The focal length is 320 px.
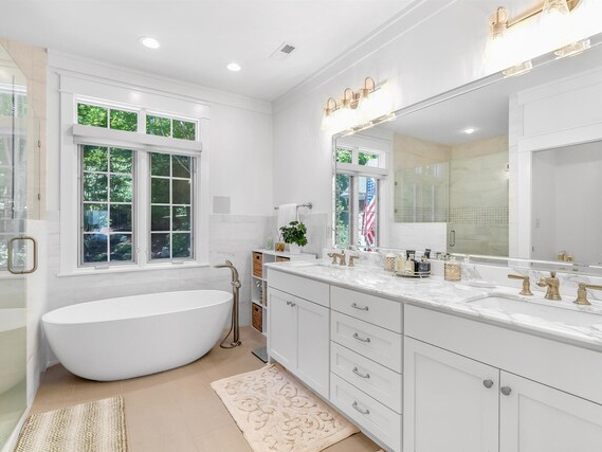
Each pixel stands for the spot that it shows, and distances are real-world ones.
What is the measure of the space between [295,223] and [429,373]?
204 centimetres

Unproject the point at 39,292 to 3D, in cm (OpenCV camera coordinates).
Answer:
(-198, 50, 245)

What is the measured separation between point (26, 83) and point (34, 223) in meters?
0.95

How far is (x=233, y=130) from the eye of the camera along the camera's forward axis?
374 cm

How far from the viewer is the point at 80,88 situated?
2947 millimetres

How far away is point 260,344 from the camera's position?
3.28m

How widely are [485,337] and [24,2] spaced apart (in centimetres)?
334

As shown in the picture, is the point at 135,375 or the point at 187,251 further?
the point at 187,251

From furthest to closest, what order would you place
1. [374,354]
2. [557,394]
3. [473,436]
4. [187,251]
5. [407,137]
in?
[187,251] → [407,137] → [374,354] → [473,436] → [557,394]

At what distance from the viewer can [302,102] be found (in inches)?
135

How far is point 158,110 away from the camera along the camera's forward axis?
3335 mm

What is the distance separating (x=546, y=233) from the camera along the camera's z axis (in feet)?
5.20

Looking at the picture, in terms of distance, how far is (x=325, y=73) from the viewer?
9.93ft

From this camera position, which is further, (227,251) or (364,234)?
(227,251)

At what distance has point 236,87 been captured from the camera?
352cm

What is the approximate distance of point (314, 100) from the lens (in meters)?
3.24

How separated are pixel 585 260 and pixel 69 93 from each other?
3.91 m

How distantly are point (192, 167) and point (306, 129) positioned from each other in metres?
1.34

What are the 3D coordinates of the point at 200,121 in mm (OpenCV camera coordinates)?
(-1104, -1153, 3553)

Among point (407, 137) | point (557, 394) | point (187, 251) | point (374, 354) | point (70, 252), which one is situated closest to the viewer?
point (557, 394)

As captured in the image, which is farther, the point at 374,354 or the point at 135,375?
the point at 135,375

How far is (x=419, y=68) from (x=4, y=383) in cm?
309

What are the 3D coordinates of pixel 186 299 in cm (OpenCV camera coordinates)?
(-117, 75, 332)
